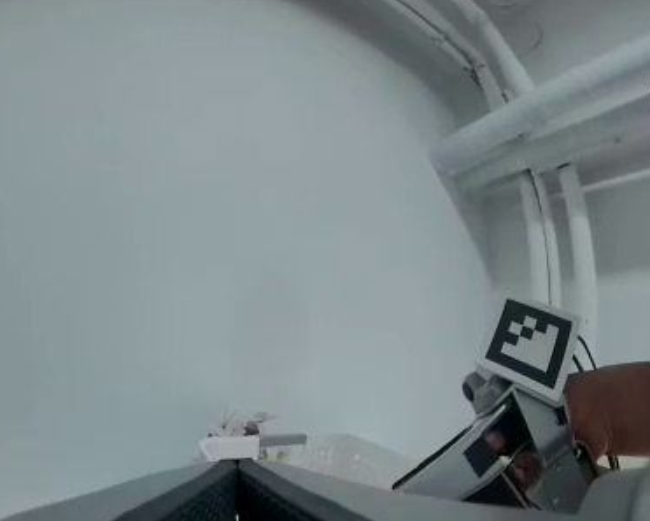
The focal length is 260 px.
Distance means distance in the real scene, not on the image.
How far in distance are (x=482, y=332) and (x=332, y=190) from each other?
39.81 inches

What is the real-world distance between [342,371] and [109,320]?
2.104 feet

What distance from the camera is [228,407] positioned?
1.743ft

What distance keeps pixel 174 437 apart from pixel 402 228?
998 millimetres

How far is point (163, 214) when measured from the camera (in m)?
0.567

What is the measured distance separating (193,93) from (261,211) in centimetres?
42.8

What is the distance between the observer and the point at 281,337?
0.659m

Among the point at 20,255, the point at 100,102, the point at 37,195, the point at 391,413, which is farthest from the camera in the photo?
the point at 391,413

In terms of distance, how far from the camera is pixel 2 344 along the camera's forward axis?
0.272m

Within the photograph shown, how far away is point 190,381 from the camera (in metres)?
0.498

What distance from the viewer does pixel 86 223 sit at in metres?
0.456

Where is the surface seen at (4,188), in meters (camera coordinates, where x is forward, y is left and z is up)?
(0.350, 0.724, 0.245)

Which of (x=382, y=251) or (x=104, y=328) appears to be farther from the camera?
(x=382, y=251)

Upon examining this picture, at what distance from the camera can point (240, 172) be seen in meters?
0.715

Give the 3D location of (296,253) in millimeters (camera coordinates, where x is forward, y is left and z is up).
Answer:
(748, 76, 21)

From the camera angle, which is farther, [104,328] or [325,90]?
[325,90]

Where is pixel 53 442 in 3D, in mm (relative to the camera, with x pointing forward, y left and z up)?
(274, 565, -373)

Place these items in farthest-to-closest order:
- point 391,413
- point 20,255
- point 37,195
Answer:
1. point 391,413
2. point 37,195
3. point 20,255

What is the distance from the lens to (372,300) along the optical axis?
2.855ft

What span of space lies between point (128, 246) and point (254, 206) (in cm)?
34.4

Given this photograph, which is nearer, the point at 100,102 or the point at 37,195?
the point at 37,195

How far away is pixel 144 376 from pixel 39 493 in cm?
41.7

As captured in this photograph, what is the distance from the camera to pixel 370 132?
1.086 m
